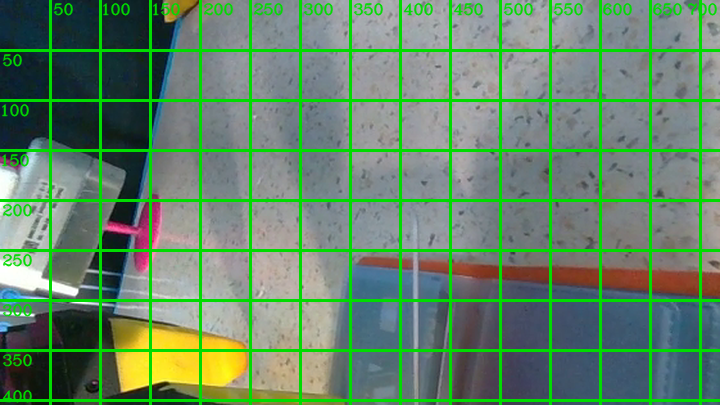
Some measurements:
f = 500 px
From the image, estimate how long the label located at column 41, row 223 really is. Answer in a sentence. I'd guess 0.020m.
